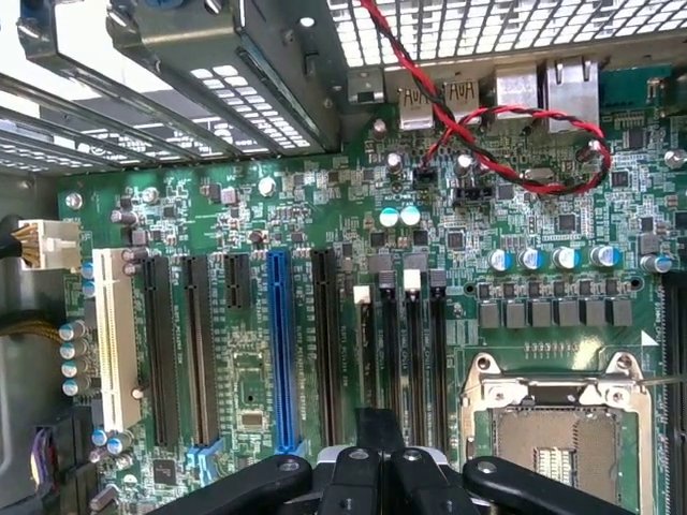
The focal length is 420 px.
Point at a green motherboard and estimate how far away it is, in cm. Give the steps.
Position in the image: (316, 222)
Endpoints: (133, 291), (662, 291)
Apparent size = 662 - 133 = 529 px
Real size ~ 23.7 cm
Depth = focal length * real size / apparent size = 420 * 23.7 / 529 = 18.8 cm
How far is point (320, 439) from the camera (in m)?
0.194
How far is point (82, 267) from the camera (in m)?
0.202
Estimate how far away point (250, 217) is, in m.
0.197
